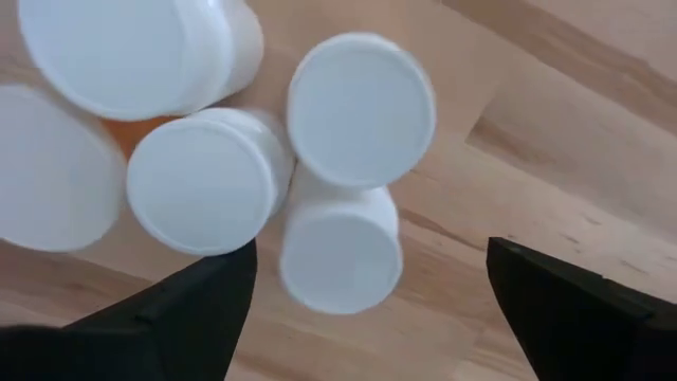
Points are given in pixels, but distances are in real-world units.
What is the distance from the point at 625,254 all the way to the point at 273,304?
197mm

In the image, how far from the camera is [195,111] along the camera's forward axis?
0.089 m

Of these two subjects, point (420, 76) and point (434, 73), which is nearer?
point (420, 76)

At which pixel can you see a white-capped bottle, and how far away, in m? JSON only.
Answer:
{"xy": [341, 249], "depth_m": 0.095}

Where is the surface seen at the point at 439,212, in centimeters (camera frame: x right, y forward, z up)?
(4.8, 17.2, -1.1)

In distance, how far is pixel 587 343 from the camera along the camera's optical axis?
0.222ft

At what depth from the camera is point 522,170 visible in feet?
0.541

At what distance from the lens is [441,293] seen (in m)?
0.191

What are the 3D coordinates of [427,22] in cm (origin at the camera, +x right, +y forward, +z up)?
(3.4, 13.8, 6.8)

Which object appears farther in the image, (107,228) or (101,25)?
(107,228)

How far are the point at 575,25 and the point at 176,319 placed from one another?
0.578 feet

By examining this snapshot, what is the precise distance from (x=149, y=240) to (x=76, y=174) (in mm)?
95

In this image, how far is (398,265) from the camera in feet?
0.320

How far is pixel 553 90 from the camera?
151mm

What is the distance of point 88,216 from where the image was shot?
0.298ft

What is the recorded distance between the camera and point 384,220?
0.095 metres

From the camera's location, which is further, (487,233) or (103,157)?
(487,233)

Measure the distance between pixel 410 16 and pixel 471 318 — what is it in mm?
165
